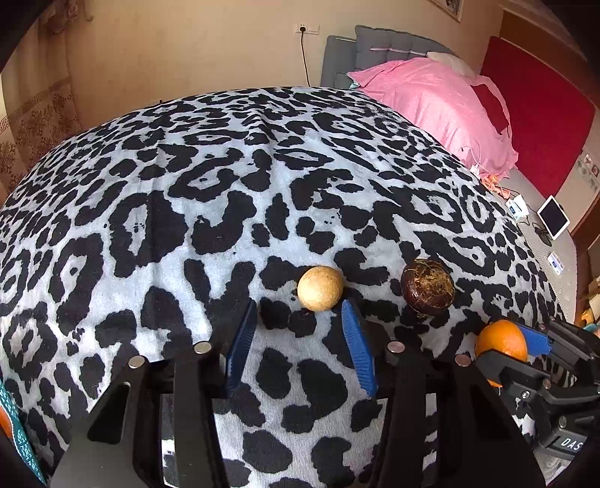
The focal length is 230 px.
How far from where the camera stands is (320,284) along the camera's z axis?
0.123 metres

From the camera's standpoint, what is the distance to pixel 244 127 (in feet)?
0.790

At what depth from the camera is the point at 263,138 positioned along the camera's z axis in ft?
0.715

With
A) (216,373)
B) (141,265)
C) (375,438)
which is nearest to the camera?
(216,373)

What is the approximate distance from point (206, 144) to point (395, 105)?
120.7cm

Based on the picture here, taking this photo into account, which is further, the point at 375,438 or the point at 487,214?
the point at 487,214

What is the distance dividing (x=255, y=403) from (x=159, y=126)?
32.1 centimetres

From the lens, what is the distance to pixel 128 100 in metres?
0.902

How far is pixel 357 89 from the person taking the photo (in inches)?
47.52

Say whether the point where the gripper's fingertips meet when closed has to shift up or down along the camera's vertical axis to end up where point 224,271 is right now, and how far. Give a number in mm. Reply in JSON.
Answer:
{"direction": "up", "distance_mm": 19}

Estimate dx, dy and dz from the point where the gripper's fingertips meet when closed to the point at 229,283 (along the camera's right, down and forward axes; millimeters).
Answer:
(-42, -12, 6)

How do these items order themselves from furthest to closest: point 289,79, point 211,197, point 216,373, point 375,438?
point 289,79 → point 211,197 → point 375,438 → point 216,373

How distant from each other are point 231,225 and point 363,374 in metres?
0.127

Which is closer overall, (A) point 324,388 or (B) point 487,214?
(A) point 324,388

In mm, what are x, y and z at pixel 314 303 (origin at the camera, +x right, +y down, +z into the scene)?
(9, 31, 124)

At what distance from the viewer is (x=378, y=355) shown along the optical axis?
73 millimetres

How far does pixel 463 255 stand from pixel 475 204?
10.5 cm

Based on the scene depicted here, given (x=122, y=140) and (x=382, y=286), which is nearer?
(x=382, y=286)

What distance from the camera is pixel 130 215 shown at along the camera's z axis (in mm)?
146

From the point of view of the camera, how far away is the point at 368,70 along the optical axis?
1167 mm

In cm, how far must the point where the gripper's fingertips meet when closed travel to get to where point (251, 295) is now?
2.8

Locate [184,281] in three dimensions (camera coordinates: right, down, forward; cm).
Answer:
(-7.1, 2.2, 13.1)

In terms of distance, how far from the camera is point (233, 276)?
13.9cm

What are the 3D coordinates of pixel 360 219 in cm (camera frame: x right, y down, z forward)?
(4.9, -2.1, 17.9)

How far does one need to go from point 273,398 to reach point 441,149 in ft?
1.281

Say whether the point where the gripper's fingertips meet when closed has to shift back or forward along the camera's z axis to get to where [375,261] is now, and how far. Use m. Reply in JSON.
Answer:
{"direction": "forward", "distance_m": 0.028}

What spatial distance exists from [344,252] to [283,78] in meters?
1.563
